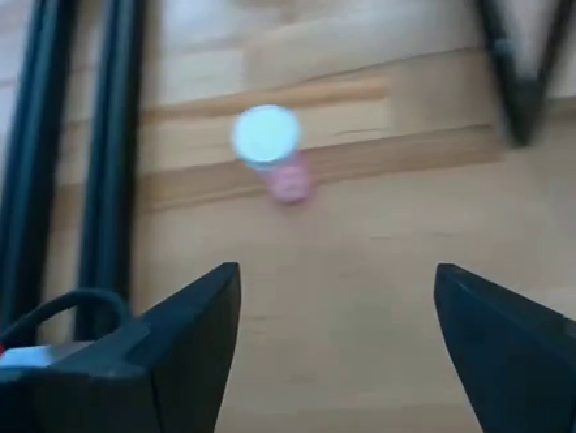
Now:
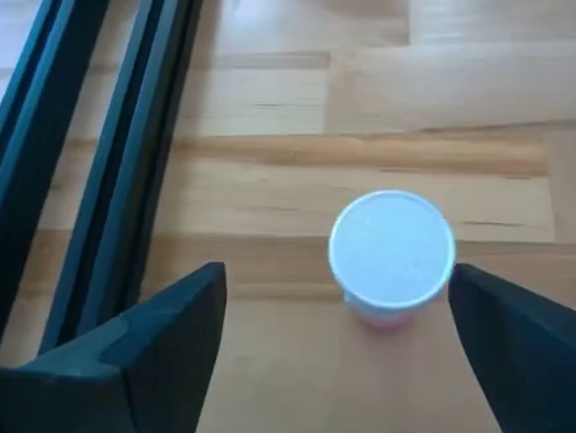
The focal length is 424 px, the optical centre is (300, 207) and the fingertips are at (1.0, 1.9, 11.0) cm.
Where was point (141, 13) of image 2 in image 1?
[106, 23]
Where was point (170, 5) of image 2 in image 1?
[124, 15]
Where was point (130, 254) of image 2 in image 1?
[127, 189]
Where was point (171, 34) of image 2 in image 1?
[128, 37]
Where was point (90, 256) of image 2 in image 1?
[100, 196]
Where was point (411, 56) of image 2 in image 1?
[297, 31]
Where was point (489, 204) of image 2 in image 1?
[354, 119]
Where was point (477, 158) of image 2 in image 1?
[345, 92]
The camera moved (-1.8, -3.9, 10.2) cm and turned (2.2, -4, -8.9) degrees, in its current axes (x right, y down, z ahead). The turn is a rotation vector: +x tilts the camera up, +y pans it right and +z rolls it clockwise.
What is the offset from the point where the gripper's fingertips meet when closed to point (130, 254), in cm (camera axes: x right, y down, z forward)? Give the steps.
Same point in image 1: (127, 189)
Lens distortion: small
Without the rotation = (127, 189) rotated by (-2.2, 4, 8.9) degrees = (164, 182)
Disparity in y = 182 - 254 = -72 px
Pixels from centre = 182 - 207 = -25 px
Depth = (focal length * move down - pixels from centre * move ahead) / disparity = (424 * (-3.9) - (-25) * 10.2) / (-72) = (-1653.6 - (-255)) / (-72) = -1398.6 / (-72) = 19.4 cm
Right of the camera = (x - centre x) * depth / focal length = (130 - 300) * 19.4 / 424 = -7.8 cm
Down from the camera = (y - centre y) * depth / focal length = (254 - 207) * 19.4 / 424 = 2.2 cm
Offset = (right, down, depth) - fingertips = (-7.8, 2.2, 19.4) - (1.0, 1.9, 11.0) = (-8.8, 0.3, 8.4) cm
Would closing now pinch that exact spot? no
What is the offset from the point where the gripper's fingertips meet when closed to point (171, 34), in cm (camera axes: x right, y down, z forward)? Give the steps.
Same point in image 1: (128, 37)
Lens distortion: small, but there's too little parallax to triangulate reliably
Estimated depth ~ 22.4 cm
Right of the camera = (x - centre x) * depth / focal length = (171 - 300) * 22.4 / 424 = -6.8 cm
Down from the camera = (y - centre y) * depth / focal length = (34 - 207) * 22.4 / 424 = -9.1 cm
Offset = (right, down, depth) - fingertips = (-6.8, -9.1, 22.4) - (1.0, 1.9, 11.0) = (-7.8, -11.0, 11.4) cm
Would closing now pinch that exact spot? no
